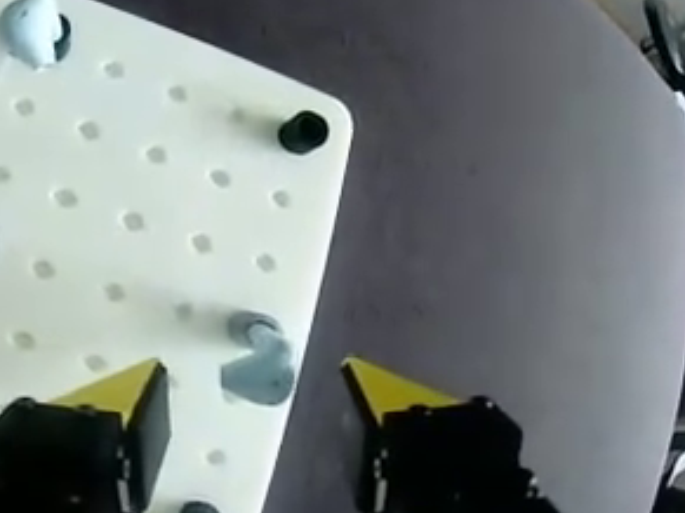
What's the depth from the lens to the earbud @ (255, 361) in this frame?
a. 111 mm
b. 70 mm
a.
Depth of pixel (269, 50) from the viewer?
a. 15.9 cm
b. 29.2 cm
a.
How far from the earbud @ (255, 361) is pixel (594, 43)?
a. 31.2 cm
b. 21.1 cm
a.
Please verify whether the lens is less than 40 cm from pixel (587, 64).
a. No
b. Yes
b.
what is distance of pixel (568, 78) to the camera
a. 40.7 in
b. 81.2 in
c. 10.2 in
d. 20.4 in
c.
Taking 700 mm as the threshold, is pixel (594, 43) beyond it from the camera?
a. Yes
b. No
b.
